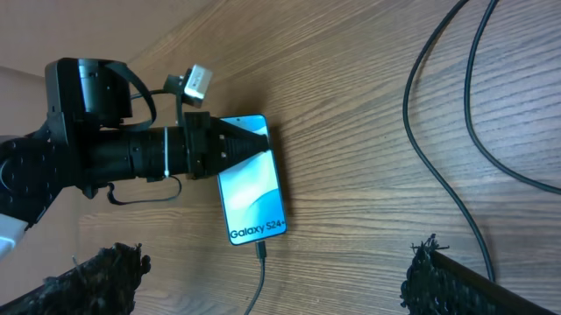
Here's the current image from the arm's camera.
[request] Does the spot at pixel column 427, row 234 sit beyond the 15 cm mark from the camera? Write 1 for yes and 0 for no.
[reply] 1
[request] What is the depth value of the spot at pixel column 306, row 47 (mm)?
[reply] The spot at pixel column 306, row 47 sits about 396 mm away.
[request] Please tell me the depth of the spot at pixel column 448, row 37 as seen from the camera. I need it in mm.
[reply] Estimated at 292 mm.
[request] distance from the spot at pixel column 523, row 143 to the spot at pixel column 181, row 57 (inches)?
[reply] I'd say 22.2 in.
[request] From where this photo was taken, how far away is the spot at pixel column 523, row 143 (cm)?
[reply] I'd estimate 25.0 cm.
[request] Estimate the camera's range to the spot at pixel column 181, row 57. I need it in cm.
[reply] 57.9 cm from the camera.
